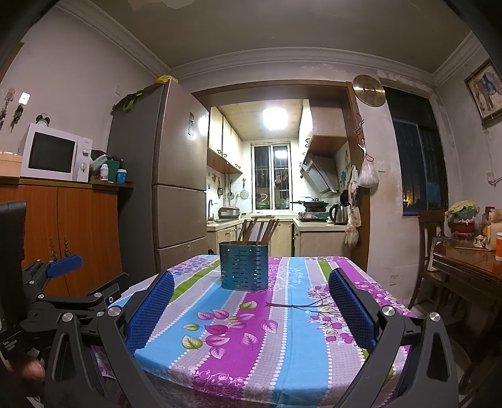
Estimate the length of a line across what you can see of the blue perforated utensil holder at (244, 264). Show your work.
Physical span ~ 14.1 cm
Opposite edges: (220, 266), (267, 266)
Apparent span = 267 - 220 = 47 px
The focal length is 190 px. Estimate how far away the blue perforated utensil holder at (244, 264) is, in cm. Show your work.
Depth = focal length * physical span / apparent span = 190 * 14.1 / 47 = 57.0 cm
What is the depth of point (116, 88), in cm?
105.8
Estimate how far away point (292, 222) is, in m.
3.133
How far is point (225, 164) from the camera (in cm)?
300.6
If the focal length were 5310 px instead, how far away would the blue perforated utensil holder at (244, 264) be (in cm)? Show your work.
Depth = focal length * physical span / apparent span = 5310 * 14.1 / 47 = 1593.0 cm
